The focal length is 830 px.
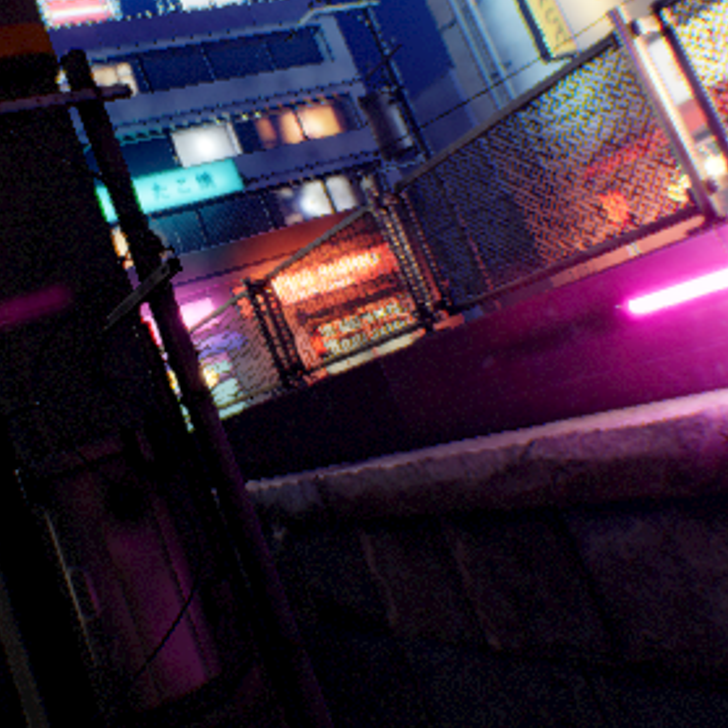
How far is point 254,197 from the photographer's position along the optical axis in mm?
30372

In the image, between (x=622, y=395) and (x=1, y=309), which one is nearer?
(x=622, y=395)

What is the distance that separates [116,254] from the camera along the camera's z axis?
7408mm

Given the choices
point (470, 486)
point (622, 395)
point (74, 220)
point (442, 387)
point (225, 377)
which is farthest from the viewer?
point (225, 377)

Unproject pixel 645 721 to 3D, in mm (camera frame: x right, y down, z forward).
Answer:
(1556, 2052, 5512)

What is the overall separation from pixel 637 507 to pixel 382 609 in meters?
3.08

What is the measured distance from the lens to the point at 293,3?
3250cm

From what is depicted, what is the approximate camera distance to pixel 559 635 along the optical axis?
5796mm

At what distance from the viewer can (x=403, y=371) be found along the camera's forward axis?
6.79 metres

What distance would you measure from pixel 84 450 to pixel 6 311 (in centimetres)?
240

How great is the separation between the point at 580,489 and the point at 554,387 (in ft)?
2.74

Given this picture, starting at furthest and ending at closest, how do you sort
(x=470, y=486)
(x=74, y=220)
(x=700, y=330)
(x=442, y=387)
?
(x=74, y=220), (x=442, y=387), (x=470, y=486), (x=700, y=330)

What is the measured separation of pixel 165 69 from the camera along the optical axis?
29.5 m

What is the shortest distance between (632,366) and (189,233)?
25.1 m

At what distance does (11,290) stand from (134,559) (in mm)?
3004

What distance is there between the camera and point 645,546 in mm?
5034

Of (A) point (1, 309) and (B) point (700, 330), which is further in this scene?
(A) point (1, 309)

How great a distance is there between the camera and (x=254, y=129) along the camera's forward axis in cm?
3101

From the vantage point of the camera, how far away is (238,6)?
3106cm

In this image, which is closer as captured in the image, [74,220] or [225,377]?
[74,220]

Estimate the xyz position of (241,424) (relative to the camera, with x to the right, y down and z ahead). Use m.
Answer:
(-1.42, 0.65, 9.35)

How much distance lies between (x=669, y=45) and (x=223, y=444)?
363cm

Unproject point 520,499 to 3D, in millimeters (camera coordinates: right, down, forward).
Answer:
(879, 791, 5422)
